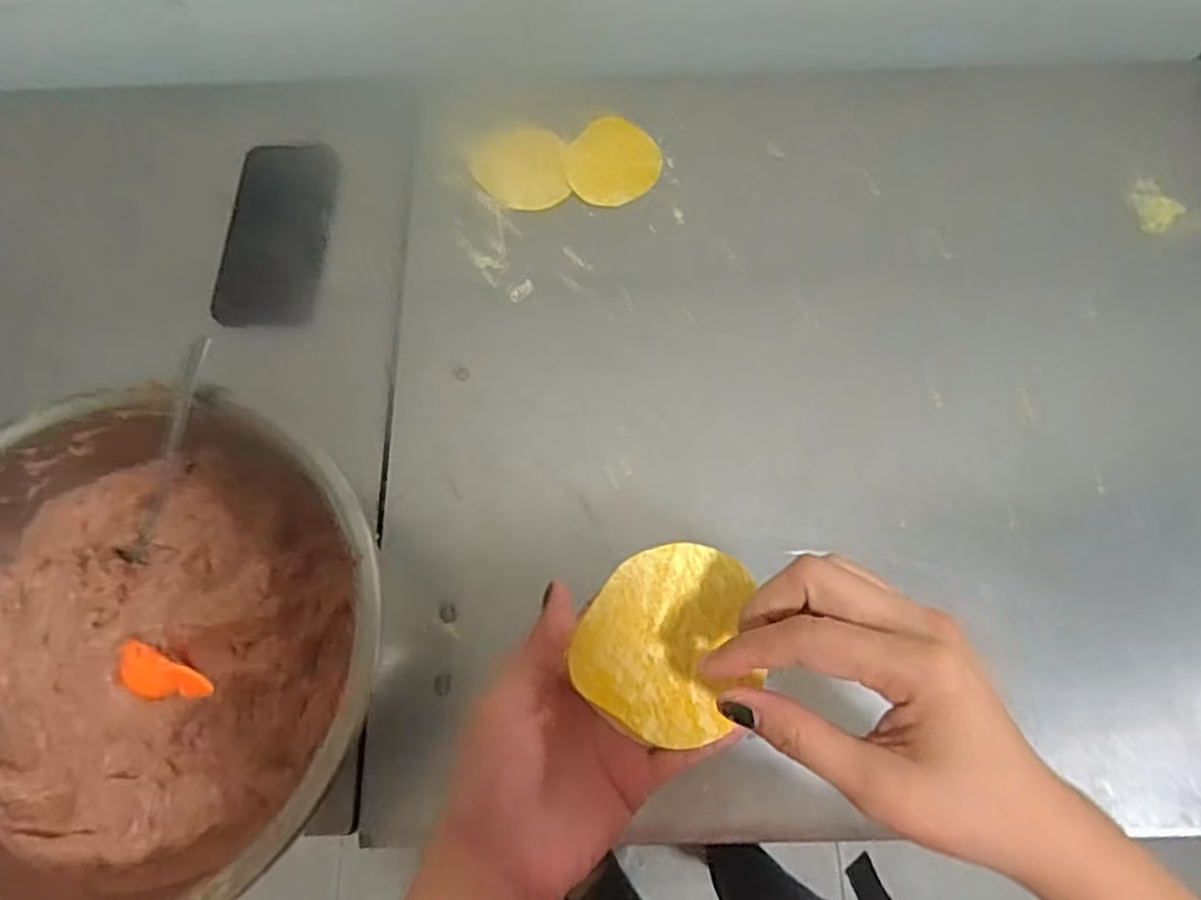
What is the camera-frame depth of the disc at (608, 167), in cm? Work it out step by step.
Edge pixels: (565, 161), (663, 161)
Real size parallel to the image plane ≈ 8.3 cm
Size in pixels = 663 - 565 = 98 px
Focal length ≈ 710 px
Depth = focal length × real size / size in pixels = 710 × 8.3 / 98 = 60.1 cm
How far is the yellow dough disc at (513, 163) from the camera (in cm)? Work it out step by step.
Edge pixels: (469, 167), (566, 167)
Real size parallel to the image plane ≈ 8.3 cm
Size in pixels = 566 - 469 = 97 px
Depth = focal length × real size / size in pixels = 710 × 8.3 / 97 = 60.8 cm
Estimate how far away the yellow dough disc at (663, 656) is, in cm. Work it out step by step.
Edge pixels: (673, 542), (673, 751)
Real size parallel to the image plane ≈ 9.1 cm
Size in pixels = 751 - 542 = 209 px
Depth = focal length × real size / size in pixels = 710 × 9.1 / 209 = 30.9 cm
